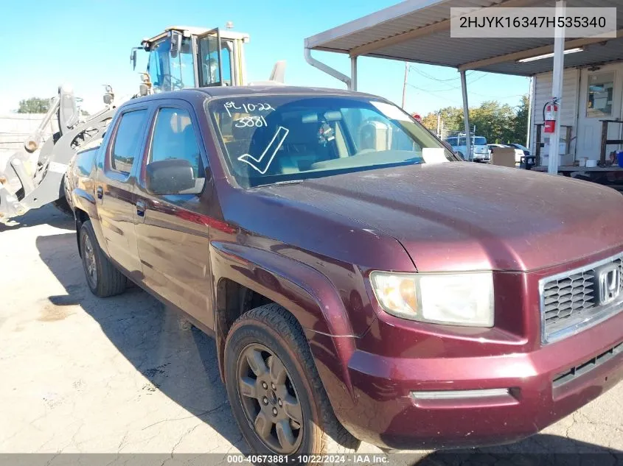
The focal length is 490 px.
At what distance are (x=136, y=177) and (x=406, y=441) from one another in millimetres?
2689

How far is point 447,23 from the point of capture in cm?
797

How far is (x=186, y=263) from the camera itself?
304 cm

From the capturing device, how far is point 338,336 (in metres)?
1.88

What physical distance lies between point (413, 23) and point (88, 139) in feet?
20.7

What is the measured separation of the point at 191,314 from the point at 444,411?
188cm

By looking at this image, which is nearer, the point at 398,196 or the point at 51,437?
the point at 398,196

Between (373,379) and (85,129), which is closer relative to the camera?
(373,379)

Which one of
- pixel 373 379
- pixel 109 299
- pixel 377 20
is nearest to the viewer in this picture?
pixel 373 379

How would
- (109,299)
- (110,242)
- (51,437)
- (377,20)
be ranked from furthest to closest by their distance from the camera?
(377,20), (109,299), (110,242), (51,437)

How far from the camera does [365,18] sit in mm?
8281

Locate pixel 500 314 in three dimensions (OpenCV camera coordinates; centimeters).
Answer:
(69, 30, 182)

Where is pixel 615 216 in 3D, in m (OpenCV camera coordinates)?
(1.37, -0.08, 2.23)

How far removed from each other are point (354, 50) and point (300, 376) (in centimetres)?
917

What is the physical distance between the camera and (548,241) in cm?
188

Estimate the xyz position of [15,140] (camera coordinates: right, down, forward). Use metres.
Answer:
(-12.06, -3.79, 20.19)

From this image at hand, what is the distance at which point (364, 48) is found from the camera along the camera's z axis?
981 centimetres

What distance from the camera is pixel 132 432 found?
294cm

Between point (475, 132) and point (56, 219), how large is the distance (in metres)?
42.4

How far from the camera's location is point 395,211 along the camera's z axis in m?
2.08

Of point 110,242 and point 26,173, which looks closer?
point 110,242

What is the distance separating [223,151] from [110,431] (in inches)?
70.9

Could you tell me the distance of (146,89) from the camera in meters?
9.01
